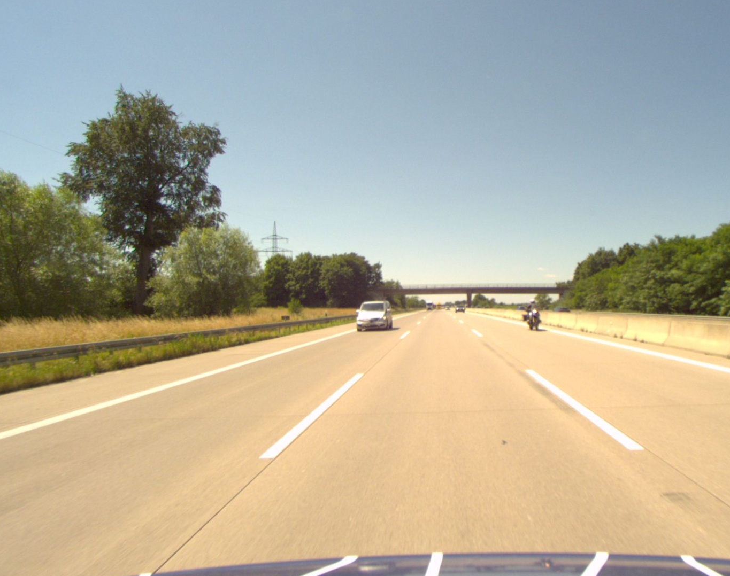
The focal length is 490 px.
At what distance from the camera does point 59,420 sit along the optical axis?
27.7 ft

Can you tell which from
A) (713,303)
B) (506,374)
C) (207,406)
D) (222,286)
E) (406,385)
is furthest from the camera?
(713,303)

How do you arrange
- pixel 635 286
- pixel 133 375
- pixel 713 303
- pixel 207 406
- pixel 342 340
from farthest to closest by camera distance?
pixel 635 286
pixel 713 303
pixel 342 340
pixel 133 375
pixel 207 406

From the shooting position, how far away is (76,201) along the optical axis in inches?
1228

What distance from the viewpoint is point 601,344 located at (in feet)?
53.5

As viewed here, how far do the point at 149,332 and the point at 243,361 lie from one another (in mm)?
5339

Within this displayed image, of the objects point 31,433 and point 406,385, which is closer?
point 31,433

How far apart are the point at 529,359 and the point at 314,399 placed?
689cm

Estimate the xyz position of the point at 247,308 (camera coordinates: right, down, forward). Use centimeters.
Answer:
(-1011, 199, 4646)

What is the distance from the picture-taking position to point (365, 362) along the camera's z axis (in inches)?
563

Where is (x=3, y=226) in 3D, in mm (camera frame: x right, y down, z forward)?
(-18556, -3096, 29119)

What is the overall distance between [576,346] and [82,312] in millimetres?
30351

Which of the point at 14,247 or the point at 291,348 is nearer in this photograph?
the point at 291,348

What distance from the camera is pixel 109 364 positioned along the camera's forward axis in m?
14.2

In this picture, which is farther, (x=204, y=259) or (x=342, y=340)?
(x=204, y=259)

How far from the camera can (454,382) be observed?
32.6 feet

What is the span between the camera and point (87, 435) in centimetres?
726

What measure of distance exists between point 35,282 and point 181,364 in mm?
17546

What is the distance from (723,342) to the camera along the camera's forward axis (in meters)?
11.0

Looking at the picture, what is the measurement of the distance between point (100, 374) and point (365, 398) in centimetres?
829

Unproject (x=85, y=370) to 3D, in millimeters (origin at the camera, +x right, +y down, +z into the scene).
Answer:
(-6748, 2093, 13236)

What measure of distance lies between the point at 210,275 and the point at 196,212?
54.2ft

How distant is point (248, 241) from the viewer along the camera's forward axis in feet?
142
